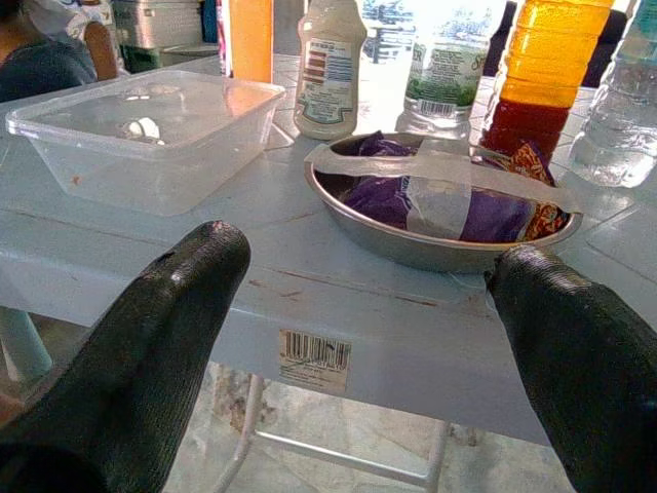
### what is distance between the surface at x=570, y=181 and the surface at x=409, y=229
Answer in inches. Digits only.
8.0

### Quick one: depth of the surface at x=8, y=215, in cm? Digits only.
23.9

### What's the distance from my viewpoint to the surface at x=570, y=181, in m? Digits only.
0.342

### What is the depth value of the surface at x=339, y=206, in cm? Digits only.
21.4

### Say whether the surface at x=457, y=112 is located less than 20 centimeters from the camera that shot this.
nope

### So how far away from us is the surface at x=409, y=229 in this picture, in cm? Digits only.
22.1

